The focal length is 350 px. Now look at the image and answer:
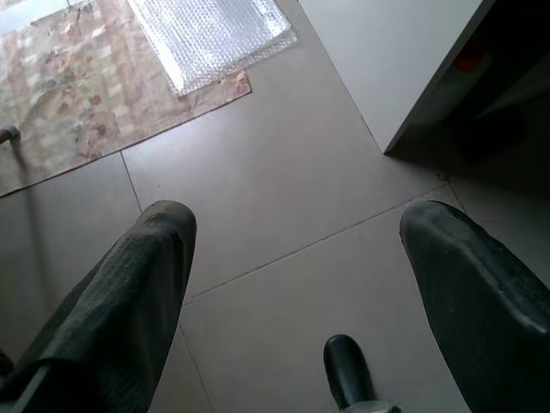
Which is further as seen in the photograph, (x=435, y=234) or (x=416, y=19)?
(x=416, y=19)

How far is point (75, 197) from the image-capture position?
0.74 m

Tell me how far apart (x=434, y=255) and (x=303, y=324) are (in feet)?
1.98

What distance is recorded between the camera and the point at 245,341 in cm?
65.3

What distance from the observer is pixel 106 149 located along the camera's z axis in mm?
752

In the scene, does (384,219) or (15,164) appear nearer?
(384,219)

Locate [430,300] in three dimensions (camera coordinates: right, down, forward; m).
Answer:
(0.039, 0.023, 0.086)

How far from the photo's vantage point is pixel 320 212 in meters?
0.69

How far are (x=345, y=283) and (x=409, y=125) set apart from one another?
31.1 centimetres

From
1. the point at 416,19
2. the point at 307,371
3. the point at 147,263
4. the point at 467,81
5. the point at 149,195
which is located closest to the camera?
the point at 147,263

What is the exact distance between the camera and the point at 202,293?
0.68m

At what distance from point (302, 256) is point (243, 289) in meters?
0.13

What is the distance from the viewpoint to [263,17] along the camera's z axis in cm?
75.9

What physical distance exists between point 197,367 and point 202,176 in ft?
1.22

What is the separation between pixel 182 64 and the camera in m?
0.76

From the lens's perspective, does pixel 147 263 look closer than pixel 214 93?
Yes

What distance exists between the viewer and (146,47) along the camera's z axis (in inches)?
30.83

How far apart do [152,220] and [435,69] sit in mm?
408

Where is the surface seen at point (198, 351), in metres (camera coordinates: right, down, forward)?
(-0.147, 0.272, 0.657)

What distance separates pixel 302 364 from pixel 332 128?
0.46m

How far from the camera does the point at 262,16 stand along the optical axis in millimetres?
759

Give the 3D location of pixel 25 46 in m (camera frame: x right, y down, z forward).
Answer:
(-0.604, -0.391, 0.828)

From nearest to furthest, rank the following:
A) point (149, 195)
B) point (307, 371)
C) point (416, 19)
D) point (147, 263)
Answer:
point (147, 263) → point (416, 19) → point (307, 371) → point (149, 195)
